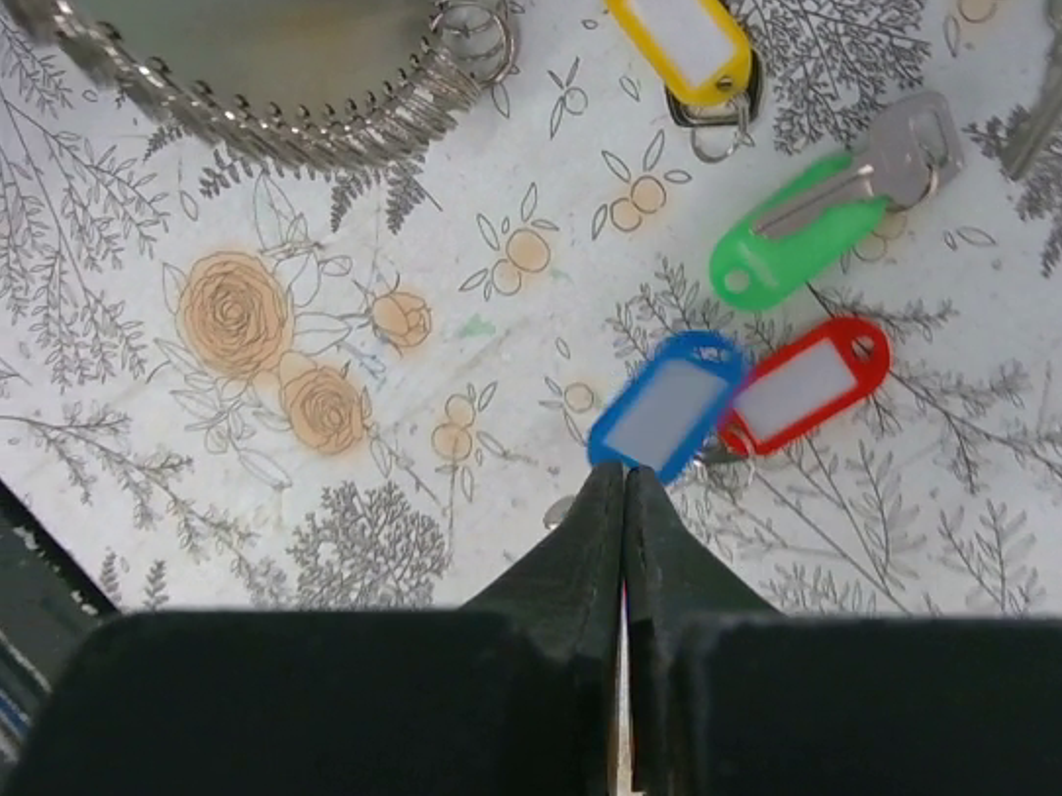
- the red-tagged key seen at (833, 365) span: 49 mm
- the red-tagged key seen at (833, 365) observed depth: 195 mm
- the yellow tag seen at (659, 2) distance from lens: 189 mm
- the red-tagged key seen at (833, 365) real width: 22 mm
